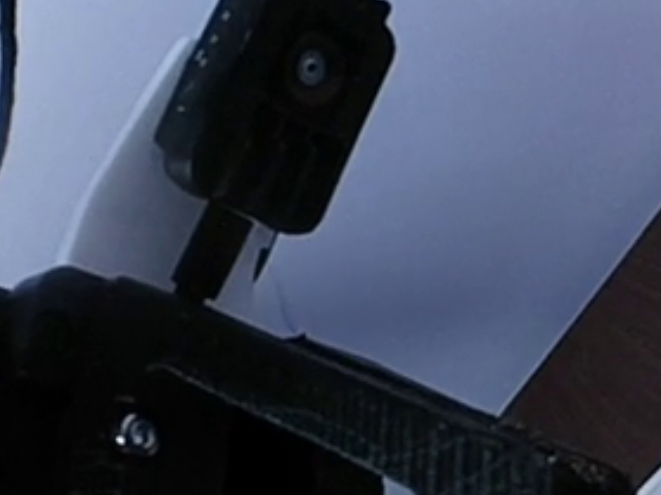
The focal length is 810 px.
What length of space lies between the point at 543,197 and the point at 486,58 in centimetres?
11.8

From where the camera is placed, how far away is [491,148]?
59.8cm

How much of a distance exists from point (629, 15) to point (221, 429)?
1.878 feet

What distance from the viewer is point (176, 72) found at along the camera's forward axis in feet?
0.542

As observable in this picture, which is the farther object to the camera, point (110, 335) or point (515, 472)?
point (110, 335)

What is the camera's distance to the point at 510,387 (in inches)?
25.15

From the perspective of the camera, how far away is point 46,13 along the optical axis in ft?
1.769

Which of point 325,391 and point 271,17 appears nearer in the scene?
point 325,391

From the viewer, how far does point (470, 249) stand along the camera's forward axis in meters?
0.611

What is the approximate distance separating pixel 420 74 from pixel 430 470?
1.692ft

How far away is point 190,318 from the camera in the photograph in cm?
12.0

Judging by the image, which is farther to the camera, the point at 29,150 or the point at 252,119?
the point at 29,150

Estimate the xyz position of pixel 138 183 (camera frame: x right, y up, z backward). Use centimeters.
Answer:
(-3.9, 1.3, -16.0)

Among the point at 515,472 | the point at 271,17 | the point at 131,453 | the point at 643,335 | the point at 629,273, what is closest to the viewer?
the point at 515,472

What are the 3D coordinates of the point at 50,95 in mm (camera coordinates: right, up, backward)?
(-203, 107, -551)

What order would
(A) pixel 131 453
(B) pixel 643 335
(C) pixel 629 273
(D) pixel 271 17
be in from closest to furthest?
(A) pixel 131 453, (D) pixel 271 17, (B) pixel 643 335, (C) pixel 629 273

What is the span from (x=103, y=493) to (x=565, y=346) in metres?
0.500

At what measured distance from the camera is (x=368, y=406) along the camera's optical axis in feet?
0.327

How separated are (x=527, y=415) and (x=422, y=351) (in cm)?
10.2

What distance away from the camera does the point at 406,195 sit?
597 millimetres

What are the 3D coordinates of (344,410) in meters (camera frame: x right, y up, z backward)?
(0.002, -0.021, -0.101)

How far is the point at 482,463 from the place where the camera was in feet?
0.290

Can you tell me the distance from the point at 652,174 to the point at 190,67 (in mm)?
541
